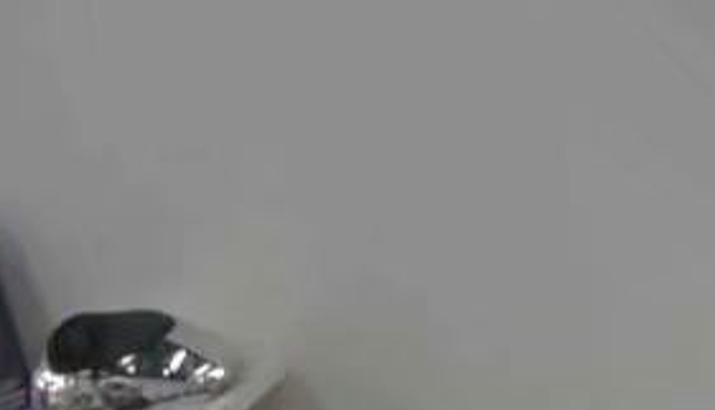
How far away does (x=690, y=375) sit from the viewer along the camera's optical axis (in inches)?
27.95

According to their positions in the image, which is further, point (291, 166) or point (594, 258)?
point (291, 166)

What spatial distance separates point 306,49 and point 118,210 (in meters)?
0.251

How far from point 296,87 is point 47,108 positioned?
26.2 cm

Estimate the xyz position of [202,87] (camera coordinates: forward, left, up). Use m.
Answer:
(0.815, 0.143, 0.107)

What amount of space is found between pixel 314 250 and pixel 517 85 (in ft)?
0.795

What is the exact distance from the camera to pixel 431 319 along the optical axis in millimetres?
774

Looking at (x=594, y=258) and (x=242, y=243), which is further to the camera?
(x=242, y=243)

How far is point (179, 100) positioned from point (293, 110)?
0.115m

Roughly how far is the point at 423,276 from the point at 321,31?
0.781 ft

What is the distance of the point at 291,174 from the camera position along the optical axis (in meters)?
0.798

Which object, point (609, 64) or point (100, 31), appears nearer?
point (609, 64)

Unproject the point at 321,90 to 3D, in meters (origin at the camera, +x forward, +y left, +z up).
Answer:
(0.781, 0.031, 0.102)

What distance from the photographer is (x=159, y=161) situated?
83.6 cm

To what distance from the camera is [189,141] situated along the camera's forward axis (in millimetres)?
824

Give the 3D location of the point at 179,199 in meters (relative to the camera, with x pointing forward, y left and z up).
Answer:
(0.834, 0.171, 0.003)

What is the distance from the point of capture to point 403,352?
0.784 meters

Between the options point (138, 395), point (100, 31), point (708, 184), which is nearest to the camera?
point (708, 184)

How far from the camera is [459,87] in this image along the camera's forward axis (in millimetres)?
744

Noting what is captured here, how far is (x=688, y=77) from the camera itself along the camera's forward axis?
68.8 centimetres

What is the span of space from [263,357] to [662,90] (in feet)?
1.467

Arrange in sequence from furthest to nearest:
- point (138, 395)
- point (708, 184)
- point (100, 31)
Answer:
1. point (100, 31)
2. point (138, 395)
3. point (708, 184)

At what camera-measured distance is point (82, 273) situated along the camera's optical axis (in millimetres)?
874
